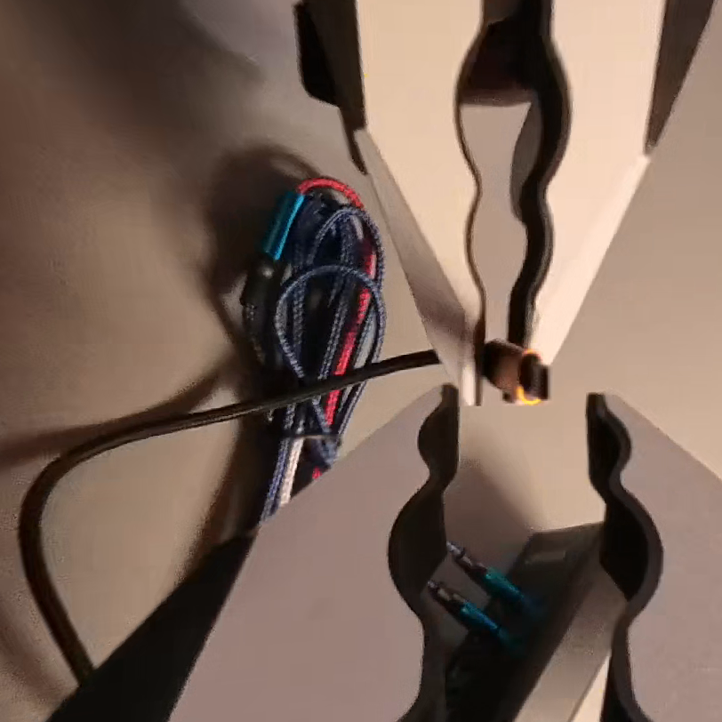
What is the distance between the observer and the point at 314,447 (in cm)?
22.6

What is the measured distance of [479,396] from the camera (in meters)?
0.173

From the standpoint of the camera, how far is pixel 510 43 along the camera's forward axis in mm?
192

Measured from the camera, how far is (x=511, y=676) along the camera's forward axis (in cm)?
18.4

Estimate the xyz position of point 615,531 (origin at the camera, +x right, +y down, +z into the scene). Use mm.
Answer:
(38, 25, 99)

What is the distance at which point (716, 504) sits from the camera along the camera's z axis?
0.305 ft

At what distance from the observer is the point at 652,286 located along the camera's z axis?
0.306m

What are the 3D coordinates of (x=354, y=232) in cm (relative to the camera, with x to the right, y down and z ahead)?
(0.2, -4.1, 26.1)

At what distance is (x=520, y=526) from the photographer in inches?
9.79

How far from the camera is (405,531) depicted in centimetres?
9.8

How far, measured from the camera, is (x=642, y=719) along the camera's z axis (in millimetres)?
63

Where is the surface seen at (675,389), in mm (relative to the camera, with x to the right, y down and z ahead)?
(137, 12, 291)
